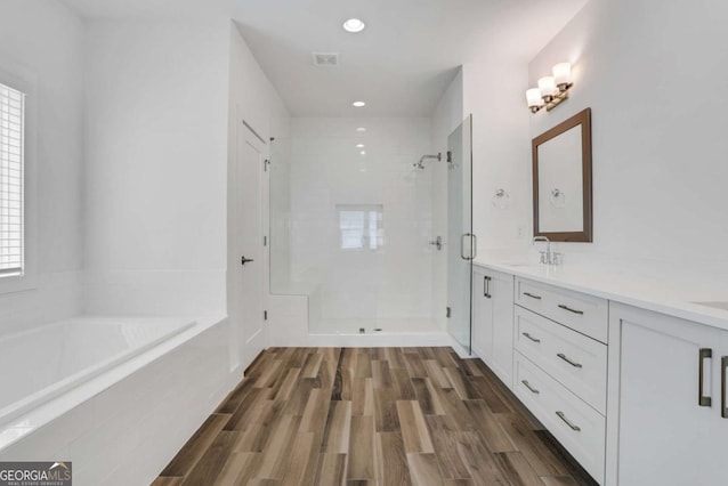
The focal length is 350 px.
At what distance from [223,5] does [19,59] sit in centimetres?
119

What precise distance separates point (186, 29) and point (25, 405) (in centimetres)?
243

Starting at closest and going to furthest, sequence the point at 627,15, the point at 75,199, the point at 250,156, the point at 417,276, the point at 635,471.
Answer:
1. the point at 635,471
2. the point at 627,15
3. the point at 75,199
4. the point at 250,156
5. the point at 417,276

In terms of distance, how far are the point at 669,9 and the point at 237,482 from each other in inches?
121

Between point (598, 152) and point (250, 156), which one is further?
point (250, 156)

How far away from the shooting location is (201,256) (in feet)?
7.97

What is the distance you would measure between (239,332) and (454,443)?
1722 mm

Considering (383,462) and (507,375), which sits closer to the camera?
(383,462)

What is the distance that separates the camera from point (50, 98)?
2185mm

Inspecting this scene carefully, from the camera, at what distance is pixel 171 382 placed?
174cm

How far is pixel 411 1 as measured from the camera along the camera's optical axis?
7.49 feet

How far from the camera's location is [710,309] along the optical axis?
3.52ft

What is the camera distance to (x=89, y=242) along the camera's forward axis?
2440mm

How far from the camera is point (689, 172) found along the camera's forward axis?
162 cm

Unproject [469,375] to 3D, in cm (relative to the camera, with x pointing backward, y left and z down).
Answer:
(-279, -85, 107)

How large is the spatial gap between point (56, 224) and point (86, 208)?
0.23 metres

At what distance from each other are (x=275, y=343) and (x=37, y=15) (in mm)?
3016

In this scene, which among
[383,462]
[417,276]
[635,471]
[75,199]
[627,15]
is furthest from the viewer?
[417,276]

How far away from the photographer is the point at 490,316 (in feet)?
9.00

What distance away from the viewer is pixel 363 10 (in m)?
2.36

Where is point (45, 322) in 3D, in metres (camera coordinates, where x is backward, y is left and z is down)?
(-2.15, 1.97, 0.49)

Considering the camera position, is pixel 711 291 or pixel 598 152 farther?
pixel 598 152

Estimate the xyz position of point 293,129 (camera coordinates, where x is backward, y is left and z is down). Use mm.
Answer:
(-4588, 925, -1500)
